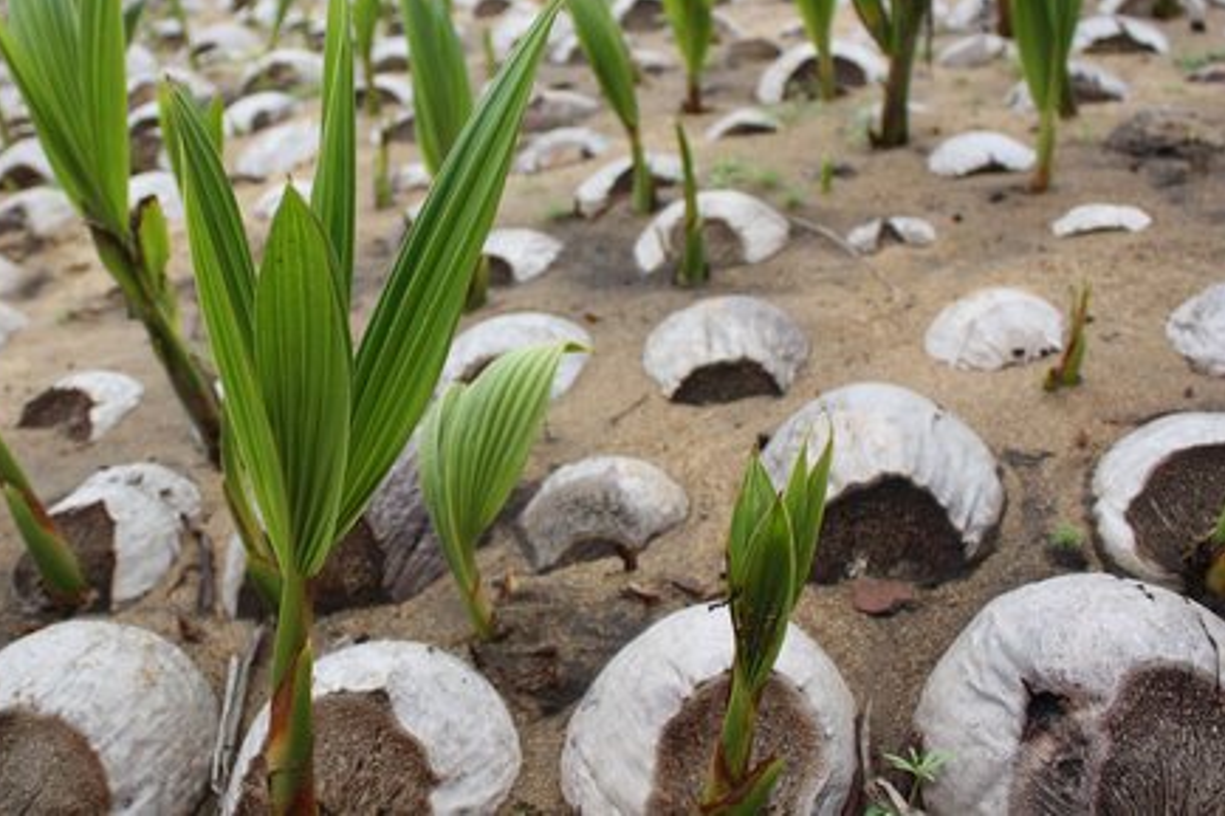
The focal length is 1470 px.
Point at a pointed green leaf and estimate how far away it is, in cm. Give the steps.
Pixel: (306, 374)
Opposite edges: (292, 190), (317, 571)
Size in the image = sqrt((317 - 292)**2 + (571 - 190)**2) = 382 px
Real size ~ 21.2 cm
Distance from the camera = focal length * real size / size in the image = 1470 * 21.2 / 382 = 81.6 cm
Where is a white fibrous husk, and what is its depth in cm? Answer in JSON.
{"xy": [1167, 444], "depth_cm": 117.5}
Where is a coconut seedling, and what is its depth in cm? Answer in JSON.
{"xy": [314, 351], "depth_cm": 81.6}
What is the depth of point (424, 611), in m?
1.28
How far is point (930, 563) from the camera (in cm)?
118.6
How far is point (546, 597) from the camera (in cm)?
126.1
